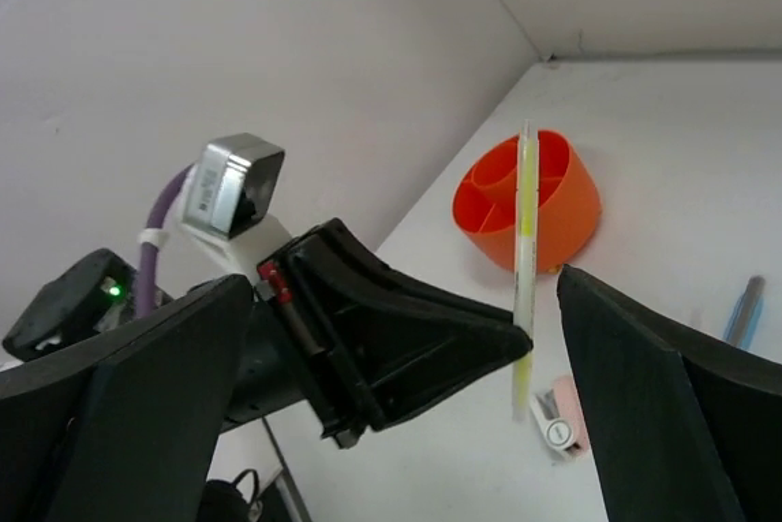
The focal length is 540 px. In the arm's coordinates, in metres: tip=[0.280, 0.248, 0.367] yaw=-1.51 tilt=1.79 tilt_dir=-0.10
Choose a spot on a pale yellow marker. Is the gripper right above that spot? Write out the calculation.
Pale yellow marker: pixel (524, 290)
Spot straight below the gripper: below the picture
Offset right in the picture ≈ -0.003 m
Offset up in the picture ≈ 0.087 m
Picture right, in the arm's axes = (cos(yaw), sin(yaw)) = (cos(-1.51), sin(-1.51)) = (0.061, -0.998)
Picture up, in the arm's axes = (-sin(yaw), cos(yaw)) = (0.998, 0.061)
Move = offset right × picture right + offset up × picture up = -0.003 × (0.061, -0.998) + 0.087 × (0.998, 0.061) = (0.087, 0.008) m
New position = tip + move = (0.280, 0.248) + (0.087, 0.008) = (0.367, 0.256) m
Length of the move = √(0.087² + 0.008²) = 0.087 m
Lined up (within 0.02 m)? 0.087 ≥ 0.02, so no
